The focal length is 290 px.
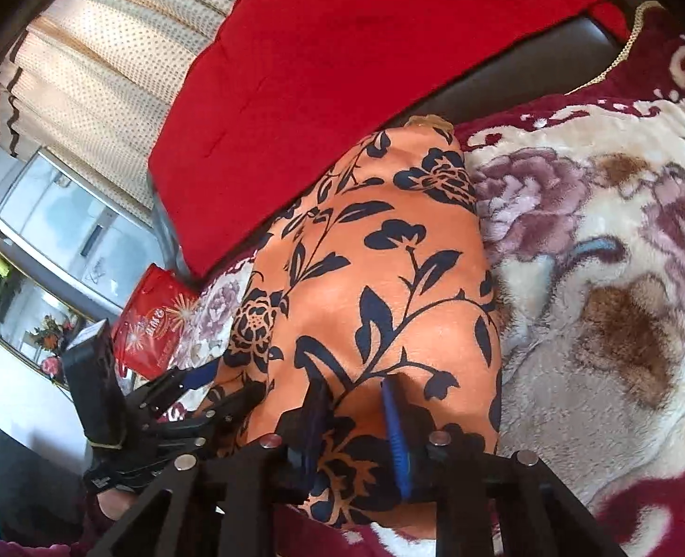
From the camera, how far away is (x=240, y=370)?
22.4 centimetres

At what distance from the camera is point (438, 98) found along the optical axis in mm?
323

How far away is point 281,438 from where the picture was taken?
82 mm

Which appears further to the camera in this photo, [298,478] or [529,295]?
[529,295]

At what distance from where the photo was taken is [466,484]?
0.056 m

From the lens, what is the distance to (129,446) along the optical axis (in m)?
0.120

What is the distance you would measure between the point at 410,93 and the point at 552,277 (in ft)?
1.089

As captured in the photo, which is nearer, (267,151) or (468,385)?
(468,385)

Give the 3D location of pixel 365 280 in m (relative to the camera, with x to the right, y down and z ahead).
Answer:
(0.011, 0.001, 0.144)

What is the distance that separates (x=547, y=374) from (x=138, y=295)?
0.880 metres

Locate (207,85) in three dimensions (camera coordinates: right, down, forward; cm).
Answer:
(-32.3, -47.1, 52.3)

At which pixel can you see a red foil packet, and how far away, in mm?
[154, 328], 678 mm

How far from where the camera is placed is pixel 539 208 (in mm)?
166

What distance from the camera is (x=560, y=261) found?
13.5 cm

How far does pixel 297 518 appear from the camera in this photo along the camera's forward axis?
15.6 cm

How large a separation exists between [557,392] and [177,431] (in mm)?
263

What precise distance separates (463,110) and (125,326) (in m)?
0.889

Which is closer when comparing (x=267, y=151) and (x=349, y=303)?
(x=349, y=303)
